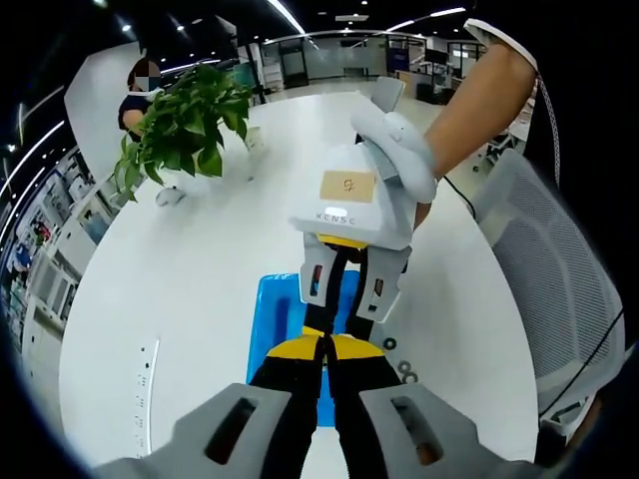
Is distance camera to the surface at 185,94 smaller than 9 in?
No
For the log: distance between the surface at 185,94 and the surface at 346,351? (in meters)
Approx. 0.540 m
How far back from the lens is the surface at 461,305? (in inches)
Approx. 9.3 in
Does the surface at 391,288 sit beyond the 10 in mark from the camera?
No
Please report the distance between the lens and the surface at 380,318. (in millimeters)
Approx. 156 mm
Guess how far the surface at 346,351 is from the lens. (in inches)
Approx. 3.5 in
